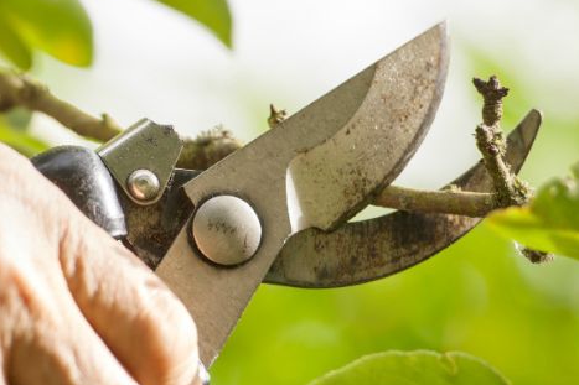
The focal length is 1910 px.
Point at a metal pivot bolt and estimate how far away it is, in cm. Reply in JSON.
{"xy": [227, 230], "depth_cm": 47.2}
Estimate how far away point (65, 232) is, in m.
0.412
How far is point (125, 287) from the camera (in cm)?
41.4
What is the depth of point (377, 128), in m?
0.468
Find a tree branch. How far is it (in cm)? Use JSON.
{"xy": [223, 136], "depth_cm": 50.3}
